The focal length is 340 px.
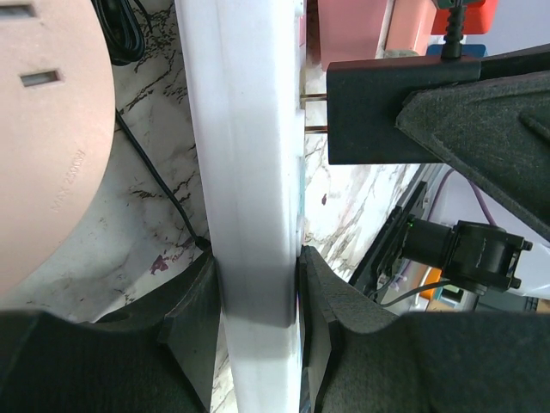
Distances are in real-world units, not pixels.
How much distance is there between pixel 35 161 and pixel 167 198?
0.069 metres

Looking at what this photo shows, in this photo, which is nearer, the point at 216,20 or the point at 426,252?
the point at 216,20

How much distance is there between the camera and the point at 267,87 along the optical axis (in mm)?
92

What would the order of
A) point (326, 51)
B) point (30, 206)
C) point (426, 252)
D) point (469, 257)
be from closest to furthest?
point (30, 206)
point (326, 51)
point (469, 257)
point (426, 252)

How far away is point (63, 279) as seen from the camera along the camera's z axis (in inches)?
4.63

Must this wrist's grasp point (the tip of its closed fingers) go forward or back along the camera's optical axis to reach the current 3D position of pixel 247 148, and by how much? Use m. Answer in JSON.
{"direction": "back", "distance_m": 0.049}

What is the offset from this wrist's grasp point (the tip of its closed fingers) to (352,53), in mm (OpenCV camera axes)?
(47, -104, 32)

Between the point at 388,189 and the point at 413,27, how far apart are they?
0.608ft

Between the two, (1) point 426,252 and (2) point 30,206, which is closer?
(2) point 30,206

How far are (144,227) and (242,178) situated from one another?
0.059 metres

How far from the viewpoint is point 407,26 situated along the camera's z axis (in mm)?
271

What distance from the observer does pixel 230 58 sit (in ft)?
0.290

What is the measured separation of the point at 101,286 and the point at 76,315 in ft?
0.043

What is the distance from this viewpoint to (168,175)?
0.143 metres

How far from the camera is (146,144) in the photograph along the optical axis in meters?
0.130

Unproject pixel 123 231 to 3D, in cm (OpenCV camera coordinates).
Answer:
(-6.1, 0.8, 13.2)

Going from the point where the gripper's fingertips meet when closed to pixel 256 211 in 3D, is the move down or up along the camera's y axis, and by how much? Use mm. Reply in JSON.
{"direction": "up", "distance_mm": 19}

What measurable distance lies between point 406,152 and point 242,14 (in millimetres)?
70

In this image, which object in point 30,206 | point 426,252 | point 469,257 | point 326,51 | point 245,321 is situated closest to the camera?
point 30,206

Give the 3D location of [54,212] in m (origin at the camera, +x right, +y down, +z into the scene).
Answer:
(-0.055, 0.001, 0.083)

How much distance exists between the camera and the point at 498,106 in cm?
10.1

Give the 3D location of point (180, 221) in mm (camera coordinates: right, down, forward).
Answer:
(-45, 5, 154)

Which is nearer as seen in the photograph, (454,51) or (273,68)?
(273,68)

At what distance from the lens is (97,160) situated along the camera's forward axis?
87mm

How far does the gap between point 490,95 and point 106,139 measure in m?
0.110

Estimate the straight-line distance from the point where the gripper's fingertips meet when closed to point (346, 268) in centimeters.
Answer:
22.8

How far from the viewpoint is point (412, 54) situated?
0.933 feet
